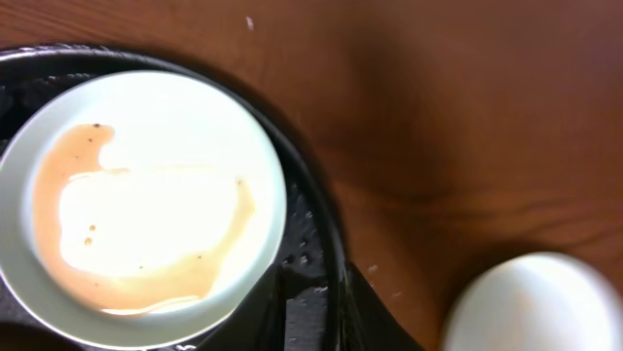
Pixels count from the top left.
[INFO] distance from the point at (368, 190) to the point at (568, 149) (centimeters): 23
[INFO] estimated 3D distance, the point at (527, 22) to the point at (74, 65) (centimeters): 43
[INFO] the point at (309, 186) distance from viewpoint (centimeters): 25
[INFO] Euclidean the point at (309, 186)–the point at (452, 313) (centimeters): 17
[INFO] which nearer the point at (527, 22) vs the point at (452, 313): point at (452, 313)
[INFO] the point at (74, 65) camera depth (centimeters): 23
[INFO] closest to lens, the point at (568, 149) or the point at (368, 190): point at (368, 190)
